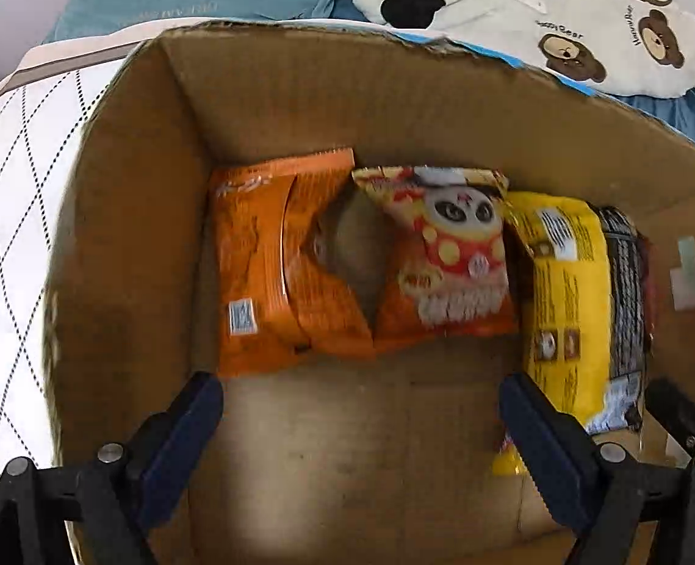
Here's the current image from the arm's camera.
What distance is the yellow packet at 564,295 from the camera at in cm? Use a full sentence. The yellow packet at 564,295 has a depth from the camera of 17.4 centimetres.
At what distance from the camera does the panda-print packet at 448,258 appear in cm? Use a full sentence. Relative to the camera, the panda-print packet at 448,258 sits at a depth of 16.1 centimetres.
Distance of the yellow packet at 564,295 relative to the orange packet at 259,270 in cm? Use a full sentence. The distance separating the orange packet at 259,270 and the yellow packet at 564,295 is roughly 15.5 centimetres.
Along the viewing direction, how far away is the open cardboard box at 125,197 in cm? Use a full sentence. The open cardboard box at 125,197 lies at roughly 11.8 centimetres from the camera.
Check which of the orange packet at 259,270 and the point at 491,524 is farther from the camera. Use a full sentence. In this photo, of the orange packet at 259,270 and the point at 491,524, the more distant one is the point at 491,524.
